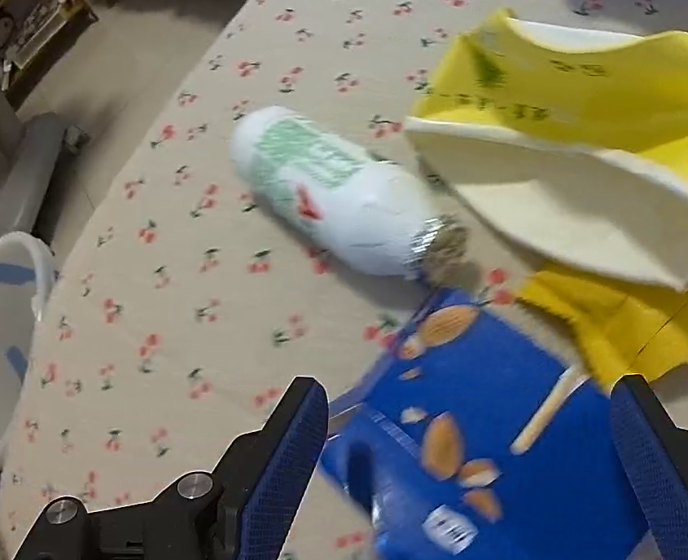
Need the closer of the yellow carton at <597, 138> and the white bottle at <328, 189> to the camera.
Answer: the yellow carton
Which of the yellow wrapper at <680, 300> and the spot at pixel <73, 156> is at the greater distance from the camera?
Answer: the spot at pixel <73, 156>
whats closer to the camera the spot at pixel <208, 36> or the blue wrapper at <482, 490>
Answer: the blue wrapper at <482, 490>
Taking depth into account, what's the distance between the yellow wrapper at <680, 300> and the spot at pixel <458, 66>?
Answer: 11.1 centimeters
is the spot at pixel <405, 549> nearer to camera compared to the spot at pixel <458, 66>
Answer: yes
